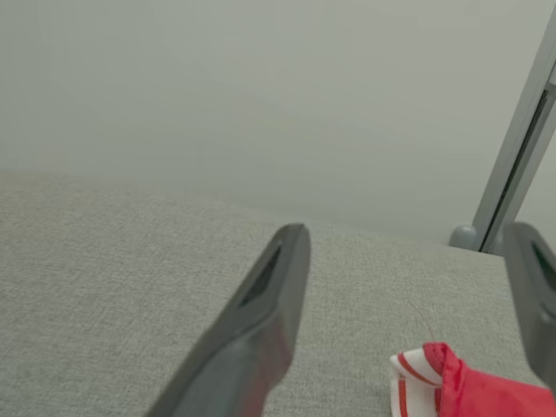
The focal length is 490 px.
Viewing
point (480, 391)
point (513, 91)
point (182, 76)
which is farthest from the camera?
point (182, 76)

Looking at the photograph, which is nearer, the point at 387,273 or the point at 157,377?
the point at 157,377

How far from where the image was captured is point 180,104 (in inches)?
28.61

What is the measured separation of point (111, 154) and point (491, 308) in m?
0.610

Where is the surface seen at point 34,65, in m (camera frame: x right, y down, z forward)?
(-0.312, -0.190, 0.739)

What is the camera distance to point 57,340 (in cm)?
27.3

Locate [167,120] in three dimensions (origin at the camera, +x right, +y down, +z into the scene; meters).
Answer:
(-0.147, -0.122, 0.740)

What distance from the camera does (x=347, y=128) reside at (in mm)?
695

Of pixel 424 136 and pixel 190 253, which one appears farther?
pixel 424 136

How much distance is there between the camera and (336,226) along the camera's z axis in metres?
0.423

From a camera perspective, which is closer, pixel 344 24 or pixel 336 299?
pixel 336 299

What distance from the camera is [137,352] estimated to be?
267 millimetres

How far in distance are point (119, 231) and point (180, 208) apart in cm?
5.8

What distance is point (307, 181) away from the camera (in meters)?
0.743

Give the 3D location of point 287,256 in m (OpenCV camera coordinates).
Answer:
(0.002, 0.009, 0.093)

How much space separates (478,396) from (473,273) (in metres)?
0.188

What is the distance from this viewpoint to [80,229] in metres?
0.370

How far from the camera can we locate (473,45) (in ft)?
1.998

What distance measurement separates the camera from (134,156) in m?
0.775

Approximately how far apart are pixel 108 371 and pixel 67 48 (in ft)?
1.896

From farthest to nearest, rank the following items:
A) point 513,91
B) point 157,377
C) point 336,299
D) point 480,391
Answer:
point 513,91 > point 336,299 > point 157,377 > point 480,391

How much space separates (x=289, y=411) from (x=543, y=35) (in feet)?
1.931

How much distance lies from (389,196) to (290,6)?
0.298 m
